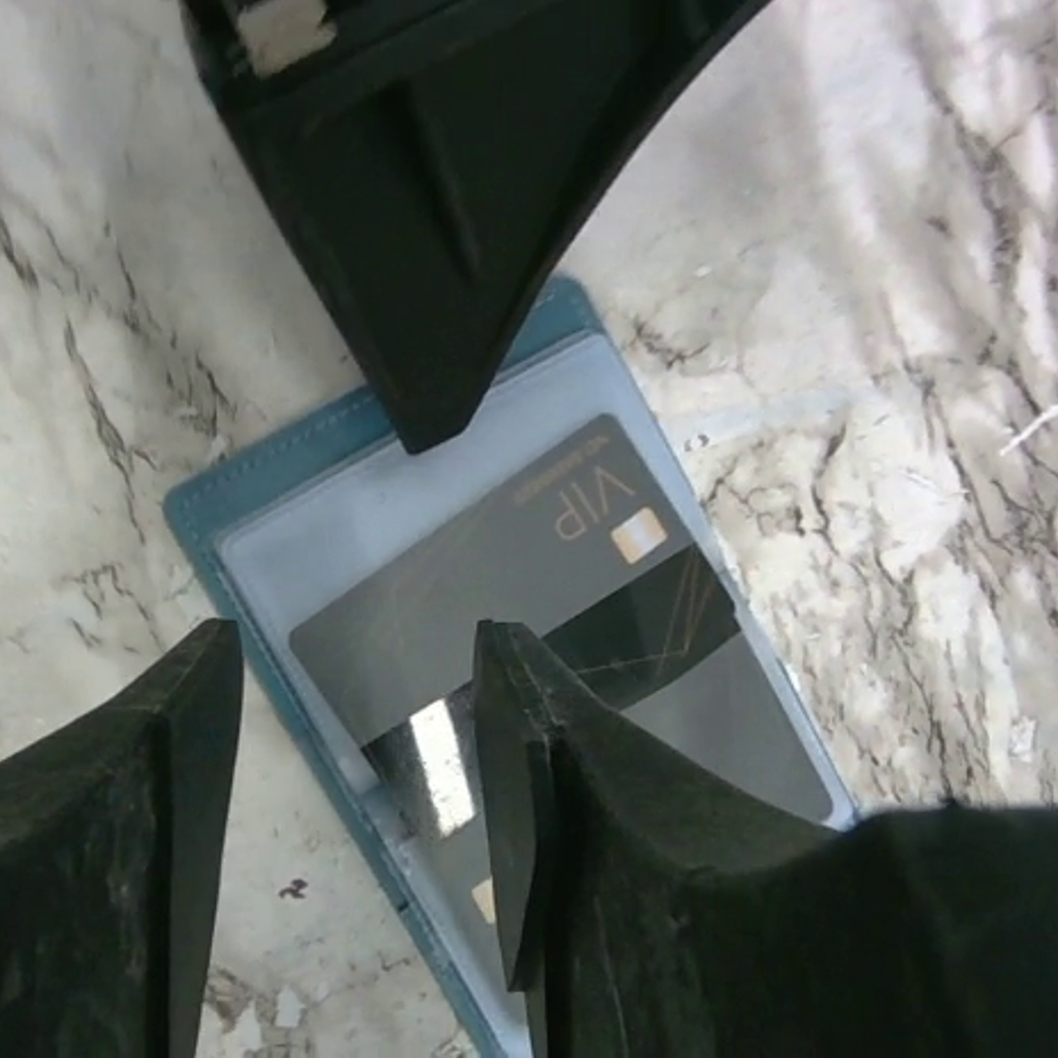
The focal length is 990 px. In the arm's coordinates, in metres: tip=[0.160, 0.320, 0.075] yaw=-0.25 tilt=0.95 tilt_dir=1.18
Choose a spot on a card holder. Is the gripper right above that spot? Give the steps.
Card holder: at (361, 543)
Spot straight below the gripper: (315, 622)
Error right in the image ≈ 0.009 m
Error up in the image ≈ 0.017 m
Image right, in the arm's axes = (cos(yaw), sin(yaw)) = (cos(-0.25), sin(-0.25)) = (0.969, -0.247)
Image up, in the arm's axes = (-sin(yaw), cos(yaw)) = (0.247, 0.969)
Move = error right × image right + error up × image up = 0.009 × (0.969, -0.247) + 0.017 × (0.247, 0.969) = (0.013, 0.014) m
New position = tip + move = (0.160, 0.320) + (0.013, 0.014) = (0.173, 0.334) m
Length of the move = √(0.013² + 0.014²) = 0.019 m
Lined up (within 0.02 m)? 0.019 < 0.02, so yes
